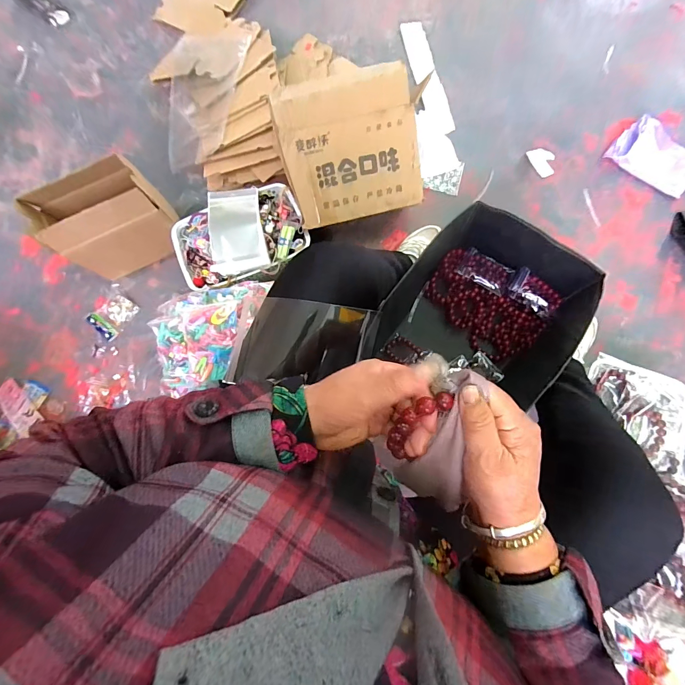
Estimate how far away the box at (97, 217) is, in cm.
78.7
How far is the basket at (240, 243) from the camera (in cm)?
77.4
